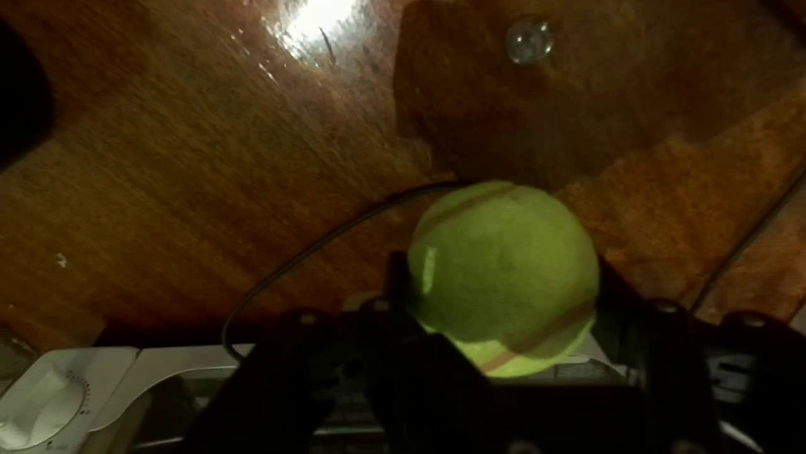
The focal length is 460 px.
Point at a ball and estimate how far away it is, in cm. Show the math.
Location: (504, 253)
Opposite edges: (423, 213), (585, 336)
Size in the image = sqrt((585 - 423)^2 + (336 - 213)^2) = 203 px
Physical size ≈ 6.1 cm
Distance from the camera = focal length * physical size / size in the image = 460 * 6.1 / 203 = 13.8 cm
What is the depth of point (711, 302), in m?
0.27
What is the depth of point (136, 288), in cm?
27.4
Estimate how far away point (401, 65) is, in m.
0.19
